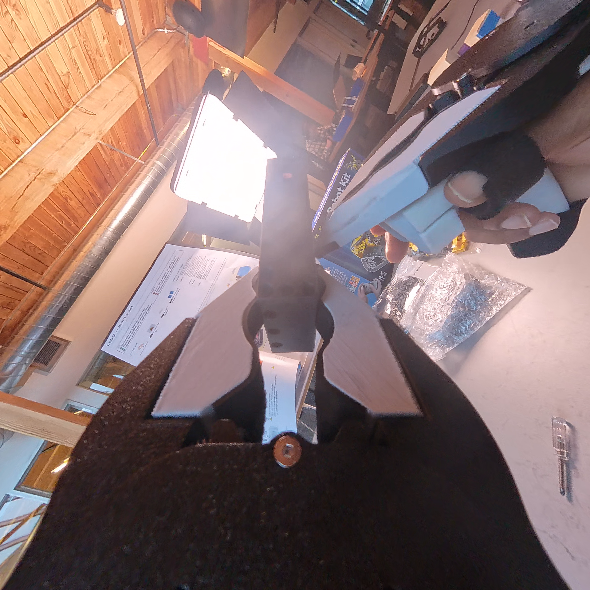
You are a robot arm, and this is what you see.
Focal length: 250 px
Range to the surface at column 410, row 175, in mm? ~110 mm
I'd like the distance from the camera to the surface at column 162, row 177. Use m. ~3.244 m
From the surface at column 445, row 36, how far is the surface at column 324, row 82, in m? ~5.065 m
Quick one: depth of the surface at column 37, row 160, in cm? ~243.6 cm
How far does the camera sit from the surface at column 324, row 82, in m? ~4.689 m
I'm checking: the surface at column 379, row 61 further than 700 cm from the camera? nope
